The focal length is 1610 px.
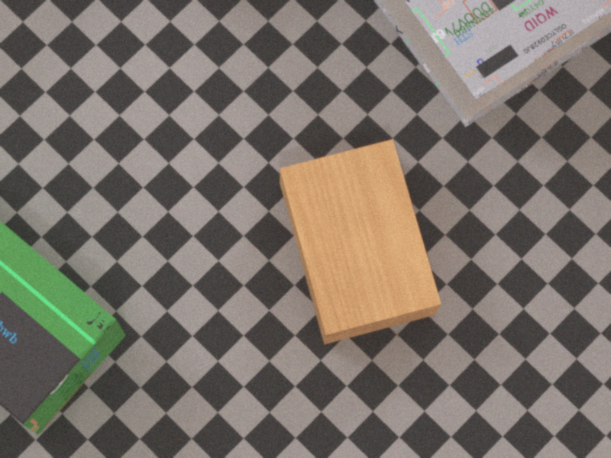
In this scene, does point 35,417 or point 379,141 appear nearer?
point 35,417

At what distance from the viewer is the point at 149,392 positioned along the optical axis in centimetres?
56.8

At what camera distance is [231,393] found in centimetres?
56.8

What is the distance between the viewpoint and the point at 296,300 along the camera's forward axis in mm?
576

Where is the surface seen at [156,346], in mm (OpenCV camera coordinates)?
(-53, 42, 571)

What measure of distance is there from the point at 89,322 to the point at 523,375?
0.15 m

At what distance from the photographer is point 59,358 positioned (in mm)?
534

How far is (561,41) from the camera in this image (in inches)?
22.17

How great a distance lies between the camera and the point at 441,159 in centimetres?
58.8

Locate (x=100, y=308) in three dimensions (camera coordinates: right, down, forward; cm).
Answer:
(-6.9, 2.6, 53.8)

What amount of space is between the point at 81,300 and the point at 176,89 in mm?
97

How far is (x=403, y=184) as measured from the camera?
0.56 meters

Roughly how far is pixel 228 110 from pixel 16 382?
0.427ft

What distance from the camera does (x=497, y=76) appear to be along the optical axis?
0.56 meters

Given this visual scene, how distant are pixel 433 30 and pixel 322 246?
0.09 meters

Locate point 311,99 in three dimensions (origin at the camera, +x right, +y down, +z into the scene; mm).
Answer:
(2, -48, 592)

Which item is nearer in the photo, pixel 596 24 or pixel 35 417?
pixel 35 417

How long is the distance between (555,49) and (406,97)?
57 mm

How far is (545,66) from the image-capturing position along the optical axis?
0.59 metres

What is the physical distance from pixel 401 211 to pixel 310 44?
7.8 cm
